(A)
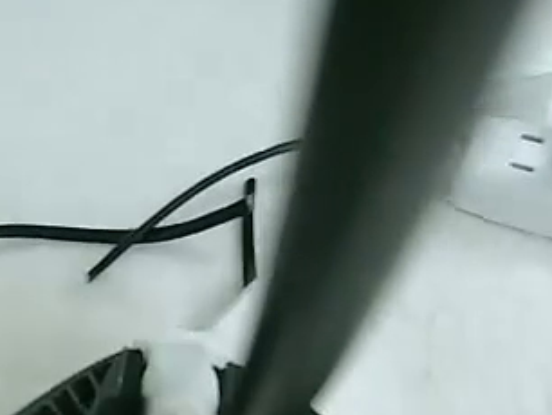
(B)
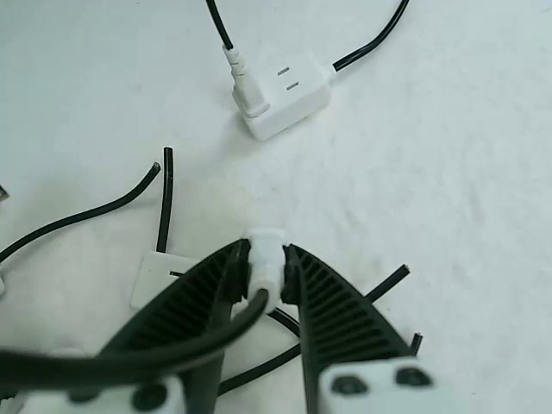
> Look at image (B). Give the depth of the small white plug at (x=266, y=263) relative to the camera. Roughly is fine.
~12 cm
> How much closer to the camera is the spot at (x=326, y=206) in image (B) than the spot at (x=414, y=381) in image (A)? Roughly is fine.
3 cm
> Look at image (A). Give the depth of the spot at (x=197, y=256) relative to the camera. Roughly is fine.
~26 cm
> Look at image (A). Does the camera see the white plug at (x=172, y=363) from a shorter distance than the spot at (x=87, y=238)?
Yep
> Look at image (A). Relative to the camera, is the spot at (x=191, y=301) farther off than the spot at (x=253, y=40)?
Nope
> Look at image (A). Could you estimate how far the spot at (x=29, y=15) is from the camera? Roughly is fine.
~32 cm
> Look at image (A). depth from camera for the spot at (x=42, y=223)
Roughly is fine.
~27 cm
